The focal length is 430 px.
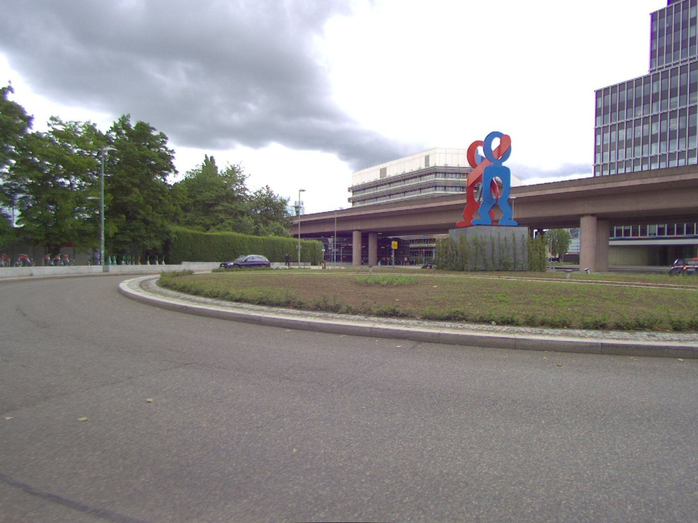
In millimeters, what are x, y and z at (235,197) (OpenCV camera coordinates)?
(-17735, -9593, 66840)

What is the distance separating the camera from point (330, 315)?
9254 millimetres

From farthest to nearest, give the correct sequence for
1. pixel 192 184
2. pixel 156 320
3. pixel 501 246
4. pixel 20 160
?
pixel 192 184, pixel 20 160, pixel 501 246, pixel 156 320

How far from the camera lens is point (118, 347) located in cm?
689

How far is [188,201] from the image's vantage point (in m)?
60.6

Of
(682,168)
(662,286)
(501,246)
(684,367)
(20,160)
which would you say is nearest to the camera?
(684,367)

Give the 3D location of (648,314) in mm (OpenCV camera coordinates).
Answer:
(5976, 1015, 8652)

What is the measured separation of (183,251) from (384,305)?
4325 cm

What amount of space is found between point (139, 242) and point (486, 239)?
1566 inches

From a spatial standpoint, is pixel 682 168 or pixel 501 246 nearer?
pixel 501 246

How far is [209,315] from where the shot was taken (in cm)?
965

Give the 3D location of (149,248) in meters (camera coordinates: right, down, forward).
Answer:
(-23.52, -1.44, 50.36)

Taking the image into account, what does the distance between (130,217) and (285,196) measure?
30.2 m

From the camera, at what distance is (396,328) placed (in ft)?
24.8

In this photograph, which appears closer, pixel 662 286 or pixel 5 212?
pixel 662 286

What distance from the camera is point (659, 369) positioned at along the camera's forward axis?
226 inches

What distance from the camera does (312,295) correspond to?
11899mm

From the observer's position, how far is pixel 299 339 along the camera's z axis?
749 cm

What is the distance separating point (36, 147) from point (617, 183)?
6120 centimetres

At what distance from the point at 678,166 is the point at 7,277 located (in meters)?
61.7

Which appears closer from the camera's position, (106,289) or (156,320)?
(156,320)

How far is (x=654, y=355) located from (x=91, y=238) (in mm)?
43065

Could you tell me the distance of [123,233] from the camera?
4141 centimetres
